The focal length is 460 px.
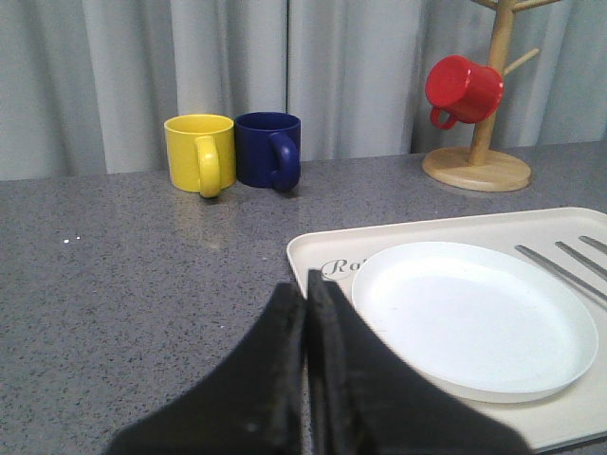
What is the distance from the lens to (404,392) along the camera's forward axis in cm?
6.9

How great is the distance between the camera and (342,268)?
1.481 ft

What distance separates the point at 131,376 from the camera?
0.327 meters

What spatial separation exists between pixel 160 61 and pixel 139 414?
482 millimetres

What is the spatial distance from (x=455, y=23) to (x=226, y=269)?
1.677 feet

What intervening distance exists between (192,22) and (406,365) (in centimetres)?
60.6

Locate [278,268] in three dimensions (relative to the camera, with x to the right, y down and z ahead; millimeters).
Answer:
(-25, 61, 451)

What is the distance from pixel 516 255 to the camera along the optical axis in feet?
1.563

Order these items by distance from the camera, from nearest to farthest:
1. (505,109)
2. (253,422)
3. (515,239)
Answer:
(253,422) → (515,239) → (505,109)

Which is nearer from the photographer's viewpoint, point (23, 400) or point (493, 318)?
point (23, 400)

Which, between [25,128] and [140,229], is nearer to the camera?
[140,229]

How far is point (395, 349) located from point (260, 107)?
427 millimetres

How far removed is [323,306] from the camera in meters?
0.102

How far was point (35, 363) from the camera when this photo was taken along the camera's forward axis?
0.338m

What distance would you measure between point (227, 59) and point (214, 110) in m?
0.074

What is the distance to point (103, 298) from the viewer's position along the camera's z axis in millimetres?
406

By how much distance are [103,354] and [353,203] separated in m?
0.337

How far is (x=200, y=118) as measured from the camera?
0.639 metres

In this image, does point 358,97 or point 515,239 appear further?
point 358,97

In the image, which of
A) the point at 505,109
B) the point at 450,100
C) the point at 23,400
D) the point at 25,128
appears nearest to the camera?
the point at 23,400

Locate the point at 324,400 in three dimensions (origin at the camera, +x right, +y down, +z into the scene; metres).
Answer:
(0.004, 0.036, 0.088)

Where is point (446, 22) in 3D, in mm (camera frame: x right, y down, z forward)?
(210, -273, 693)

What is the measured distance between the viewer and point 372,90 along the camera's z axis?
27.28 inches
